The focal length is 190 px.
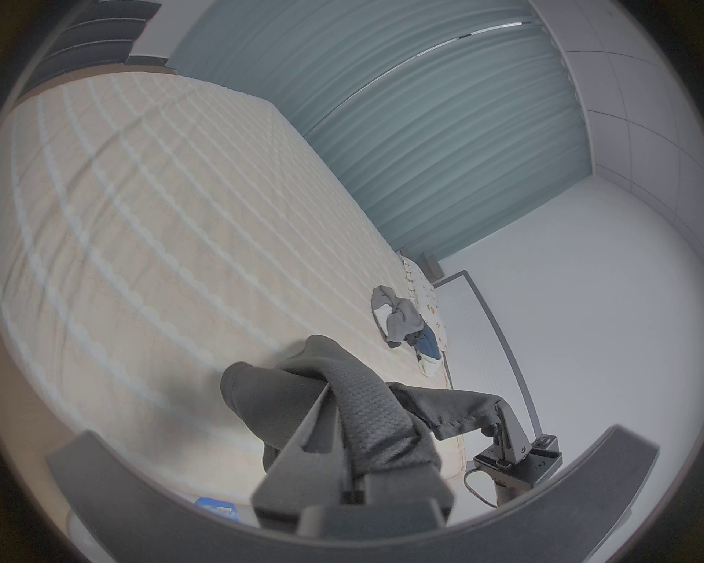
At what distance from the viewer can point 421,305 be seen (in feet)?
3.660

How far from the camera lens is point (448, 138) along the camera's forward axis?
1147 millimetres

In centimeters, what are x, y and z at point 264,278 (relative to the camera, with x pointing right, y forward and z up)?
(-16.2, 33.5, 0.6)

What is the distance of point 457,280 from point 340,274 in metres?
1.393

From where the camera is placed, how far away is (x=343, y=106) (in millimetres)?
1057

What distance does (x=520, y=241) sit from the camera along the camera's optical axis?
134.9 centimetres

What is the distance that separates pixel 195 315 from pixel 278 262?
0.671ft

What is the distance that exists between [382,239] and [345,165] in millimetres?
662

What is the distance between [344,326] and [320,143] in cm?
140.9

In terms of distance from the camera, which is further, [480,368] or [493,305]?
[493,305]

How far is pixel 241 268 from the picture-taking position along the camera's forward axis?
0.984 ft

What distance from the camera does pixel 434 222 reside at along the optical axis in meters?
1.638

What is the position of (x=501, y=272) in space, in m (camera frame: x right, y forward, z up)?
(1.247, 1.324, 0.077)

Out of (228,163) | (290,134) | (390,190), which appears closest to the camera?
(228,163)

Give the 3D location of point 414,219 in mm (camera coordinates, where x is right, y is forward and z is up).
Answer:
(574, 1629, 567)

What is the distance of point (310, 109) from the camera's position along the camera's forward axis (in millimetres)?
1069

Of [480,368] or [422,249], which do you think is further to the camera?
[422,249]

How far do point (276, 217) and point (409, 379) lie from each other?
2.274 ft

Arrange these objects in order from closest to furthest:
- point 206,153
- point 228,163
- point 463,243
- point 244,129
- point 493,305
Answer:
1. point 206,153
2. point 228,163
3. point 244,129
4. point 493,305
5. point 463,243

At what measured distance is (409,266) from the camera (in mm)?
1466

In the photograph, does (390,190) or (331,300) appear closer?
(331,300)

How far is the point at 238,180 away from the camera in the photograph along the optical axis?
1.242 feet

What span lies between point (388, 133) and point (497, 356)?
170.6 cm
